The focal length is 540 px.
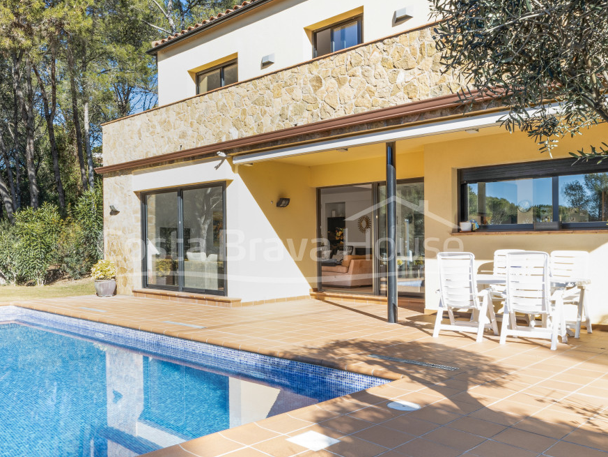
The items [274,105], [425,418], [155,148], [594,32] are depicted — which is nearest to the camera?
[594,32]

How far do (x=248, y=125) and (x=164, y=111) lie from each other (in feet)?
8.93

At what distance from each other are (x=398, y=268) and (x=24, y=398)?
7.19 metres

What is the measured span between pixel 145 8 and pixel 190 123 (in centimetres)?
779

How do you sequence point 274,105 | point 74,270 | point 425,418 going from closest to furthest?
1. point 425,418
2. point 274,105
3. point 74,270

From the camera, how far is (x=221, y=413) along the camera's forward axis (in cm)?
511

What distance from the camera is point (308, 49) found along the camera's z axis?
35.2 feet

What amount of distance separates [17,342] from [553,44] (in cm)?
873

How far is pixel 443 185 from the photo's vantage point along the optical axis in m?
8.73

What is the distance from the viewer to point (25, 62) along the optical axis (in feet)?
59.4

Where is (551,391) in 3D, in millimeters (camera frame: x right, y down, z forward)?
(2025, 1342, 4536)

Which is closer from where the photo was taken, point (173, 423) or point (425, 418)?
point (425, 418)

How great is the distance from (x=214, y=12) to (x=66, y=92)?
7566mm

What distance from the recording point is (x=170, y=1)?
18468 mm

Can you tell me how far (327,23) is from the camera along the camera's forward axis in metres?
10.5

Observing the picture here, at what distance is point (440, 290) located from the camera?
6.94 m

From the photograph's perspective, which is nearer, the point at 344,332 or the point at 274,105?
the point at 344,332

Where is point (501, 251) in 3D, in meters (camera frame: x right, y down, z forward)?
(2.64, 0.31, 7.42)

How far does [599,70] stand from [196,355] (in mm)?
5847

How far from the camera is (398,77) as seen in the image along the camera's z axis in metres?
8.12

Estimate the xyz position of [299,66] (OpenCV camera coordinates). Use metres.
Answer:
(-0.10, -2.80, 9.49)

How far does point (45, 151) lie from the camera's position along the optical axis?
23128mm
